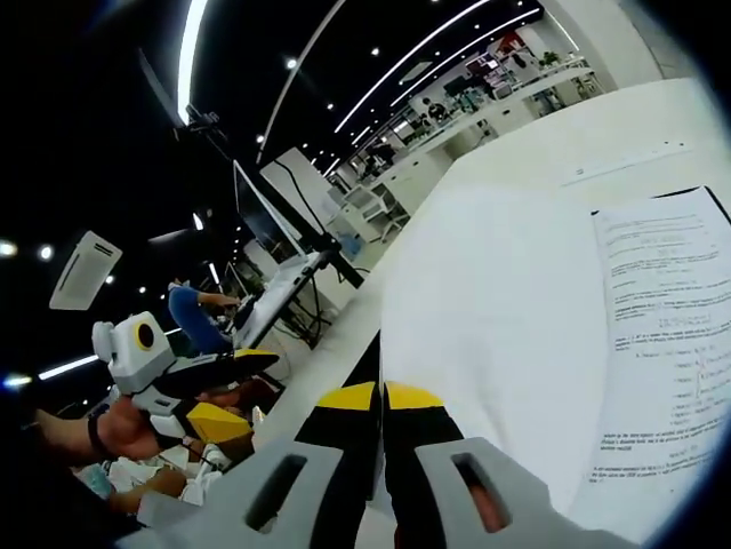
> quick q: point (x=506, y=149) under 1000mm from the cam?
Yes.
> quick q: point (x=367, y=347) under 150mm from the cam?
No.
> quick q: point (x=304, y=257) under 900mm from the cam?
Yes.
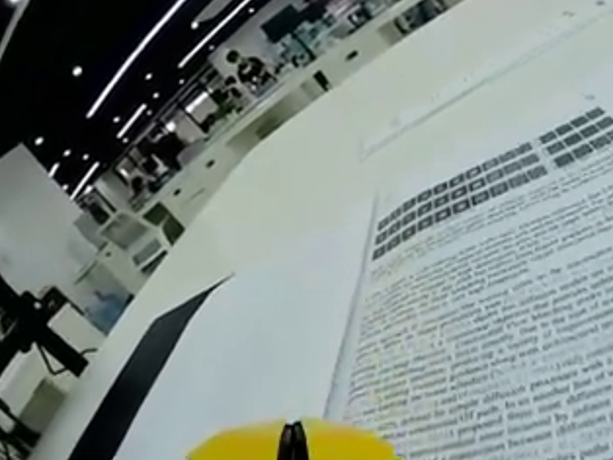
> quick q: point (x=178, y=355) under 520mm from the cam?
Yes.
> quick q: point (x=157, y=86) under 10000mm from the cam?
Yes.
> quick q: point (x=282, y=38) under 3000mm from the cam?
No.
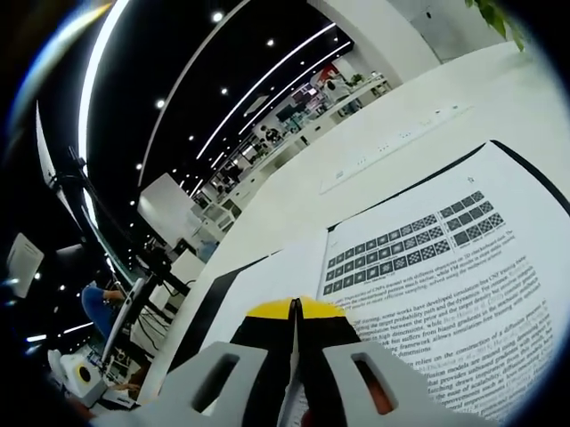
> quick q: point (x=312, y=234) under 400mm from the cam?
Yes.
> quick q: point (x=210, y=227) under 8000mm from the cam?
Yes.
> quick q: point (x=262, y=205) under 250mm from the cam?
No.
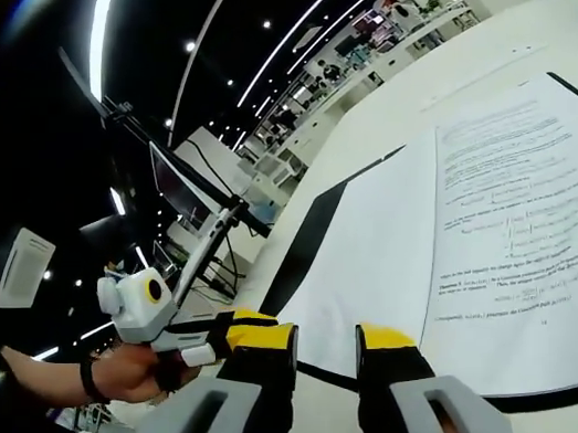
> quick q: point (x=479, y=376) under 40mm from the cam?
No.
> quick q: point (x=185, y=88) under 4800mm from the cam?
Yes.
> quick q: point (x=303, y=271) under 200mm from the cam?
No.
